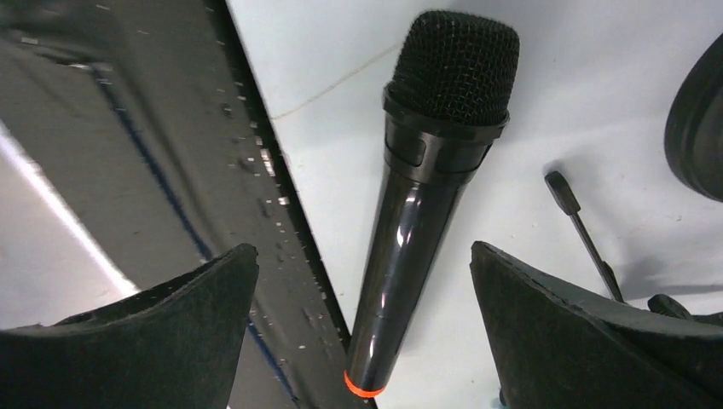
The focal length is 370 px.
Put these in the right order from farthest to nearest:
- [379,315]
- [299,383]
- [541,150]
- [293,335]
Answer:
[299,383], [293,335], [379,315], [541,150]

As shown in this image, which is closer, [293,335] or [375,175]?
[375,175]

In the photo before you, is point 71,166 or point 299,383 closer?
point 71,166

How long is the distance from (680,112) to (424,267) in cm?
13.8

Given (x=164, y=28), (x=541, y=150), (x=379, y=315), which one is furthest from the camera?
(x=379, y=315)

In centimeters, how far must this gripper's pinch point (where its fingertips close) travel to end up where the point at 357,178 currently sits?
5.3

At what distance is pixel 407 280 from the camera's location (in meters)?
0.186

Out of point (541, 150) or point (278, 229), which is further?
point (278, 229)

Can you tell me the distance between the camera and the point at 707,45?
0.155m

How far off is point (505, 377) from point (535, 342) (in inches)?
1.07

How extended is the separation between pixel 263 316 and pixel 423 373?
0.139 m

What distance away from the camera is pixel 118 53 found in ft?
0.508

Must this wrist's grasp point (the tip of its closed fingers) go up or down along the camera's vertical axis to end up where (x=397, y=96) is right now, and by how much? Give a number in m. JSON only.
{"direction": "up", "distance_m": 0.057}

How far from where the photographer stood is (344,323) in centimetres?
26.2

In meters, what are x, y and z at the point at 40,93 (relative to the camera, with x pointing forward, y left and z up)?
(0.163, 0.146, 0.051)

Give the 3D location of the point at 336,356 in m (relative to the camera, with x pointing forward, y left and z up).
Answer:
(0.278, 0.021, -0.115)

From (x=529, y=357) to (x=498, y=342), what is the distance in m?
0.023

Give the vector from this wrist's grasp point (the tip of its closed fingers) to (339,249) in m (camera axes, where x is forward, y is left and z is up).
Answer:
(0.070, 0.014, -0.009)

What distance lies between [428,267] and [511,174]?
0.215 feet

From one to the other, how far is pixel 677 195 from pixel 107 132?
11.68 inches

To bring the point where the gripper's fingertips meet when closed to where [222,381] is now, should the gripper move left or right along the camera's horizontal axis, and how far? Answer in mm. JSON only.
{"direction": "left", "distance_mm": 43}

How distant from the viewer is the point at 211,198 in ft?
0.650

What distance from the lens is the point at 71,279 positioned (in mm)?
229

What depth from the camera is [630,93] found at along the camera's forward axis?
0.546 feet

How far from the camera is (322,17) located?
149 millimetres

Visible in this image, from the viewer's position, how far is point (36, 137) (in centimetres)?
17.5

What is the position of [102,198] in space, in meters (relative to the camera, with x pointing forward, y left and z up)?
(0.195, 0.140, 0.004)
